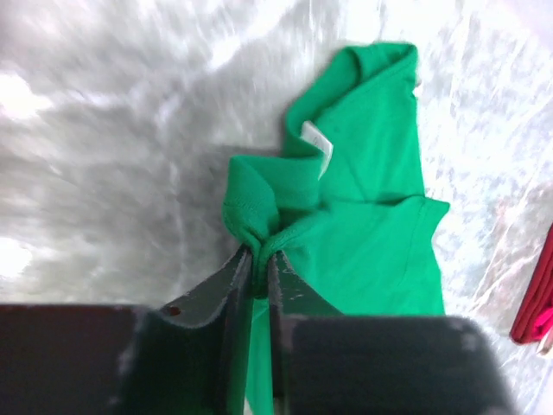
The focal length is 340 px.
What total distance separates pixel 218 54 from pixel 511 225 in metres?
0.392

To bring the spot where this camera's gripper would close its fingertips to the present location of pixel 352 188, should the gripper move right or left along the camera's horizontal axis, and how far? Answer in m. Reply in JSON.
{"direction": "right", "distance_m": 0.064}

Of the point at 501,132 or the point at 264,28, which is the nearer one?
the point at 264,28

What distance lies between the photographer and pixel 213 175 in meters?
0.198

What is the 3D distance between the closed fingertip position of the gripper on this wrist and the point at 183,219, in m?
0.067

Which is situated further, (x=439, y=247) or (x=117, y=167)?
(x=439, y=247)

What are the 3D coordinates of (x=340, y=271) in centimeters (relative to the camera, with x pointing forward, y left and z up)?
(26.9, -5.1, -4.9)

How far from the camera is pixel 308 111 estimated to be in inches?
8.46

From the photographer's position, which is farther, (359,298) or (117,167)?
(359,298)

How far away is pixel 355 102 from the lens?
227mm

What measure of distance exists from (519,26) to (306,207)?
0.900 ft

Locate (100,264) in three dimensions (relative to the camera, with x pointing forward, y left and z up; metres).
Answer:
(0.180, 0.093, -0.030)

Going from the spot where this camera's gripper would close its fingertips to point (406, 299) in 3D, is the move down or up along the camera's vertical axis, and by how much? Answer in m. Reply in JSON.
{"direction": "down", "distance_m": 0.069}

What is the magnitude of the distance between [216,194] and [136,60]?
0.265 ft

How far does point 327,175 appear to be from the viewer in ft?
0.781

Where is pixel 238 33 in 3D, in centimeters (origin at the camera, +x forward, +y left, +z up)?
(18.3, 2.0, 9.6)

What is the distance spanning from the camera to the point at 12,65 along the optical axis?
141 millimetres

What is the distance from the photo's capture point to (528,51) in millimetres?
319

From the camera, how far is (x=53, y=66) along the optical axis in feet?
0.483

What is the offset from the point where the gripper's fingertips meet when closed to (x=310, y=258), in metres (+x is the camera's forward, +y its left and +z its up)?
(0.096, -0.031, -0.017)

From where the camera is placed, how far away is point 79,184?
0.540ft

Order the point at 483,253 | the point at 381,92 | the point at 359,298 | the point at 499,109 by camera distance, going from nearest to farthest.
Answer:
the point at 381,92, the point at 359,298, the point at 499,109, the point at 483,253

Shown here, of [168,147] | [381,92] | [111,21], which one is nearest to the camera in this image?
[111,21]

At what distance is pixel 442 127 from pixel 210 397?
0.295 meters

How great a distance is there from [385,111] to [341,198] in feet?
0.231

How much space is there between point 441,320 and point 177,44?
17.8 cm

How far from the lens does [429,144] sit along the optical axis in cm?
28.5
